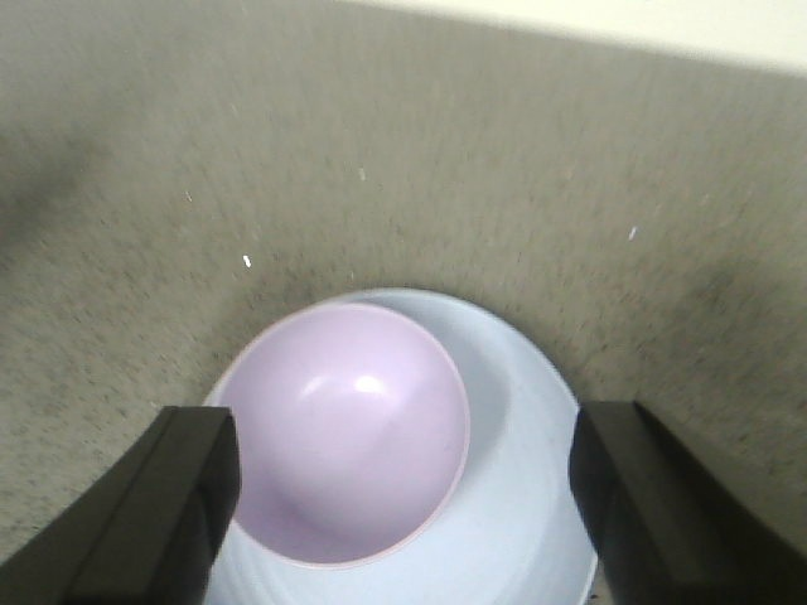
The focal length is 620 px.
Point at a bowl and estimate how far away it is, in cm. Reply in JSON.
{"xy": [346, 397], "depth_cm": 36.3}
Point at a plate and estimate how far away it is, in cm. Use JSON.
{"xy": [508, 542], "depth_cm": 32.6}
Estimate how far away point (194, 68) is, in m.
0.542
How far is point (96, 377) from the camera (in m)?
0.400
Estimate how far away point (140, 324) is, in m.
0.416
